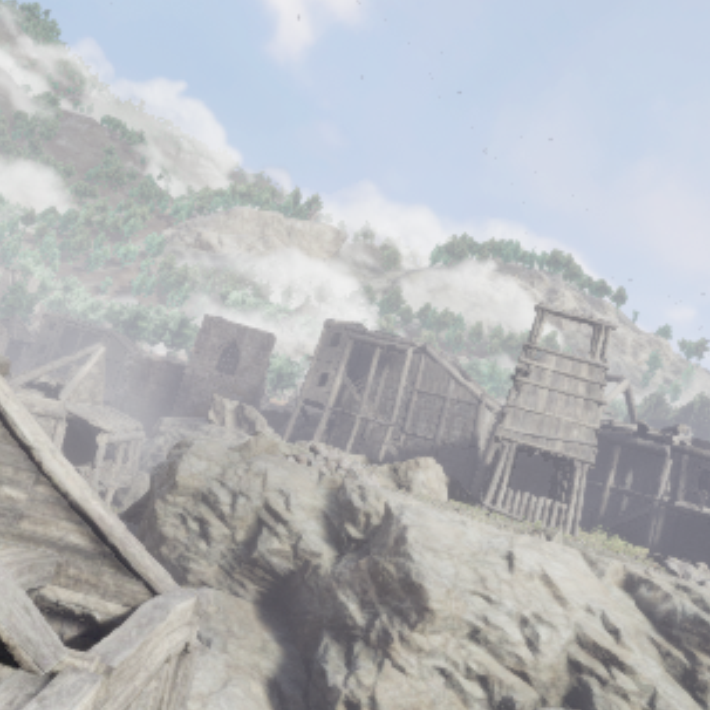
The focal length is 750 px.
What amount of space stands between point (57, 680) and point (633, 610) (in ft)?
59.1

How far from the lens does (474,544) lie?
21426 mm

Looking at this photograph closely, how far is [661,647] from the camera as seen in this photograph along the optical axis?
20887mm

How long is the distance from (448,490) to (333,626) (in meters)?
10.7

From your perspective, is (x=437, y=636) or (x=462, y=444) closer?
(x=437, y=636)

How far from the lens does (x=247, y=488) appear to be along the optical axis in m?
23.1

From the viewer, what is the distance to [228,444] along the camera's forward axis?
25.4 metres

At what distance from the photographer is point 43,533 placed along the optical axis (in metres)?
12.9

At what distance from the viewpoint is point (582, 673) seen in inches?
776

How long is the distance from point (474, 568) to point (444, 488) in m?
7.97

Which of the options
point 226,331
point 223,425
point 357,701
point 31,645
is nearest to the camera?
point 31,645

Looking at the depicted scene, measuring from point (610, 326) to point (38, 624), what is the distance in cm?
2508

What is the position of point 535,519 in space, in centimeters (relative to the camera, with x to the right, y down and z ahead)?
(679, 609, 2790)

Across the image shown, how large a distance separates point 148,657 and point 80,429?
3194 cm

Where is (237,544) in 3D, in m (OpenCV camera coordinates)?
(-3.26, 5.45, 22.50)

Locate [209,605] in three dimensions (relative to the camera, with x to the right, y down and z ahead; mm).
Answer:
(-2543, 4512, 14242)

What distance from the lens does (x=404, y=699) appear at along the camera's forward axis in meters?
18.0

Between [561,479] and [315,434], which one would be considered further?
[315,434]

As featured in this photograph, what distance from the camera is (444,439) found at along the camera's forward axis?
161 ft

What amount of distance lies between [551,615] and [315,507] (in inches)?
288

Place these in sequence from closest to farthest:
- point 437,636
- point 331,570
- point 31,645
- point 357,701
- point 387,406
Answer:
point 31,645
point 357,701
point 437,636
point 331,570
point 387,406

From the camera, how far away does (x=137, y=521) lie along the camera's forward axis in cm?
2623
